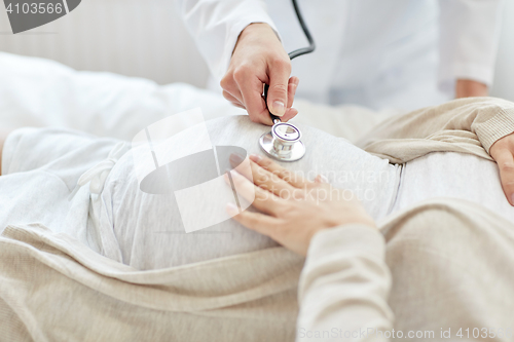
breadth of the stethoscope chest piece at column 283, row 143: 4 centimeters
distance camera to the stethoscope chest piece at column 283, row 143: 52 centimeters
